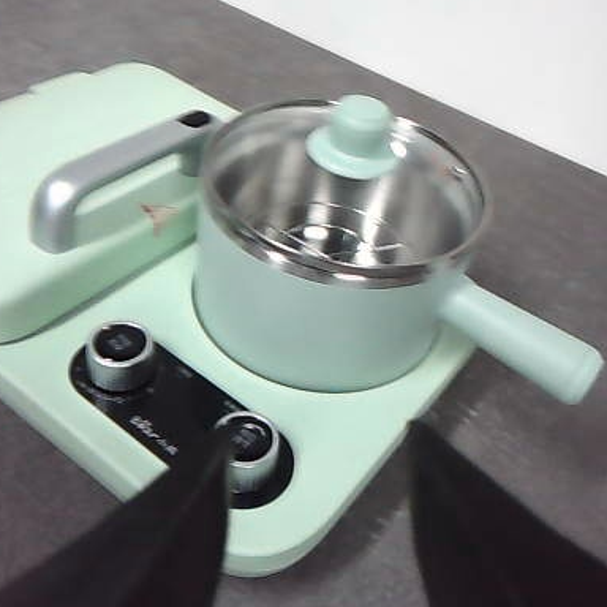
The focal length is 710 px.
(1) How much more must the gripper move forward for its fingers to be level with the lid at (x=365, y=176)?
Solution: ~24.8 cm.
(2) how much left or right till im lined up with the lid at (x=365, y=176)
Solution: Right by 2.4 cm.
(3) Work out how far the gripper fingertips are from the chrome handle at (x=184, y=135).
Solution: ~33.6 cm.
